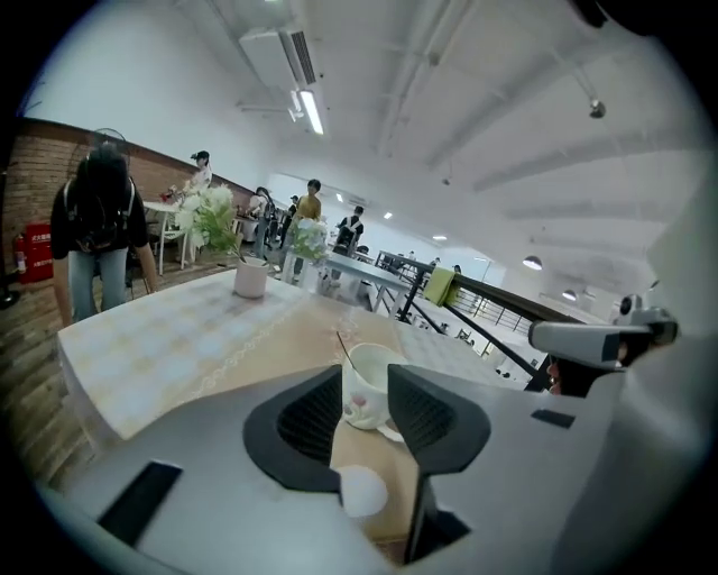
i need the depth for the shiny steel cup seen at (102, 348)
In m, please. not in this picture
distance from the point at (327, 280) to the point at (238, 171) in m? 2.97 m
Please report the distance between the lens and the cup seen at (367, 389). In m, please. 0.17 m
